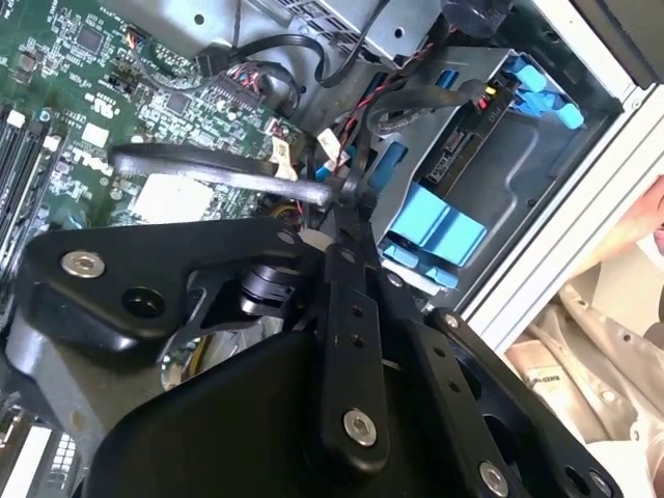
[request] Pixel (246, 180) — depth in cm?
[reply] about 16.3cm
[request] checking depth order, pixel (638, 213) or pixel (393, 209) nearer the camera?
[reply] pixel (393, 209)
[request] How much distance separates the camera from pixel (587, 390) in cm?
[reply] about 62.0cm
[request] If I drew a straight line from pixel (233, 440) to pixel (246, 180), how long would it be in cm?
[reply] about 11.8cm
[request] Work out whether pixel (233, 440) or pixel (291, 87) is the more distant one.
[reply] pixel (291, 87)
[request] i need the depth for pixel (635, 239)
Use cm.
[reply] about 58.9cm
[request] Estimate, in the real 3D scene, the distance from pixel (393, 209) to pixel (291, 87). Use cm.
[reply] about 13.7cm
